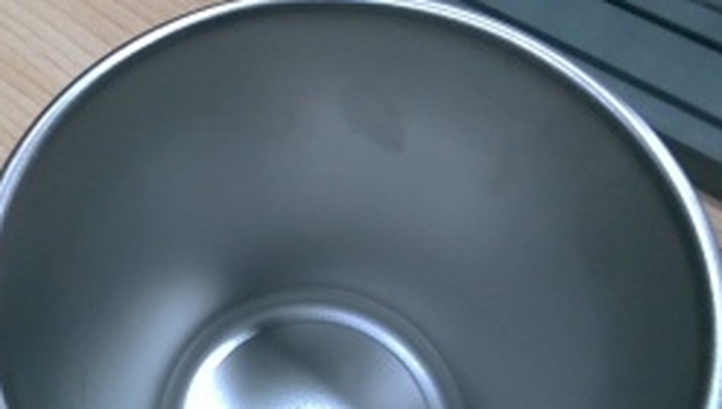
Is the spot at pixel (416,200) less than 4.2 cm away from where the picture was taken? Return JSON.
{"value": false}

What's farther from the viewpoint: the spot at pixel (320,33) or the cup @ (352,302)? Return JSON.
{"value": "cup @ (352,302)"}

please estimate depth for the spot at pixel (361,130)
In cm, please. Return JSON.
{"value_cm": 9.5}

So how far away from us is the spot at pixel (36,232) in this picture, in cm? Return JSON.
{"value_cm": 7.1}

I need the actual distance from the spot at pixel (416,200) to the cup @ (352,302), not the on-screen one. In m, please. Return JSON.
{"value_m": 0.025}

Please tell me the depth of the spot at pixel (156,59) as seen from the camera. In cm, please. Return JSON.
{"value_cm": 7.9}

